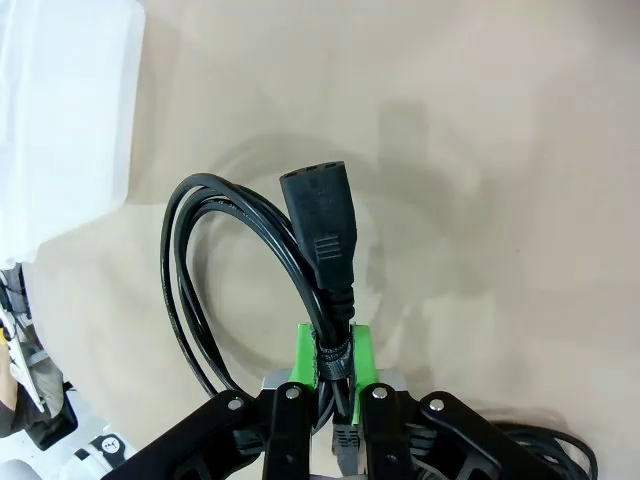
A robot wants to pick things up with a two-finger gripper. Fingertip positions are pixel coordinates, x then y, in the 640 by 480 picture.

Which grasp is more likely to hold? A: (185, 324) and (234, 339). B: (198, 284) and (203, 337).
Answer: A

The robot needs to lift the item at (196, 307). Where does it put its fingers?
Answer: [[186, 329], [238, 343]]

